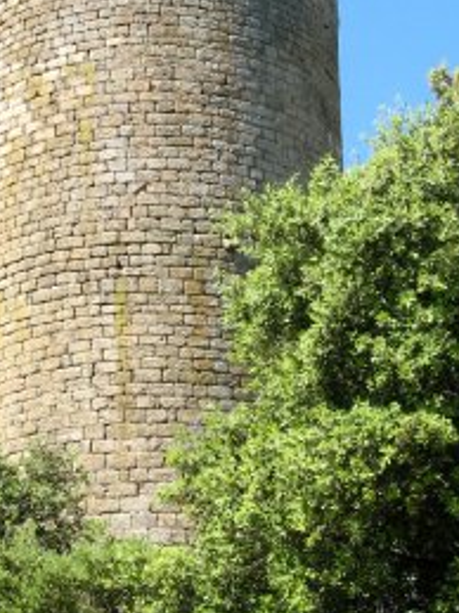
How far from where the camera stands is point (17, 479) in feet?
53.5

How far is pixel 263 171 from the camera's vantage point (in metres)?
20.8

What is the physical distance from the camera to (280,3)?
21898 mm

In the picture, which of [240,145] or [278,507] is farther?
[240,145]

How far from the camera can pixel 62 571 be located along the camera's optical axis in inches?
532

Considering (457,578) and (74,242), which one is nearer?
(457,578)

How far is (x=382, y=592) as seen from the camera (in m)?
12.6

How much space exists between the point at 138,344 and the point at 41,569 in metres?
6.22

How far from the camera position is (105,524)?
16.9 m

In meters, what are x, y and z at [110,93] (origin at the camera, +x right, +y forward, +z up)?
(-1.50, 20.54, 2.66)

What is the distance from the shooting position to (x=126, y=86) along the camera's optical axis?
2056 centimetres

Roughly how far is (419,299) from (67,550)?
487 cm

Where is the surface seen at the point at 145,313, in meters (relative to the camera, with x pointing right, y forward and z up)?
(-1.01, 19.61, -0.09)

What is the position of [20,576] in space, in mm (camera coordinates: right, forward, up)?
(-1771, 13747, -2283)

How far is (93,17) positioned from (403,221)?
29.4 ft

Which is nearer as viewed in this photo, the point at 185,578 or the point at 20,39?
the point at 185,578

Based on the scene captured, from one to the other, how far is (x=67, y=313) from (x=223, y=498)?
6895 millimetres

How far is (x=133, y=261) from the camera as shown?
65.0 ft

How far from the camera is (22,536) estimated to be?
14.2m

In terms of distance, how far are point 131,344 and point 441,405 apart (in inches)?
296

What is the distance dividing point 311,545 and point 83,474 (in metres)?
5.52
